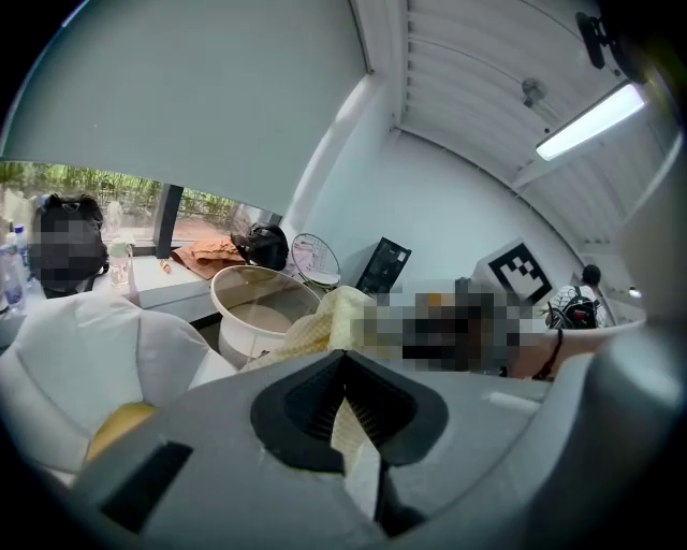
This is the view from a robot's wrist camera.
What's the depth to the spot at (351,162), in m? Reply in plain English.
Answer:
From where the picture was taken, the spot at (351,162) is about 1.532 m away.
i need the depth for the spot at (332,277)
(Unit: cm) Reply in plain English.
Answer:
The spot at (332,277) lies at roughly 147.2 cm from the camera.
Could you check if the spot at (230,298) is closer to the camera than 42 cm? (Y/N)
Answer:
N.
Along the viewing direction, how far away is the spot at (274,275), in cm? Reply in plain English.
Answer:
The distance from the camera to the spot at (274,275) is 108.5 cm.
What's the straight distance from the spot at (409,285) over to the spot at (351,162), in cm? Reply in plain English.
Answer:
The distance separating the spot at (409,285) and the spot at (351,162) is roughly 177.7 cm.
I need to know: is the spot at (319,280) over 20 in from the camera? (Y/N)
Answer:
Y.
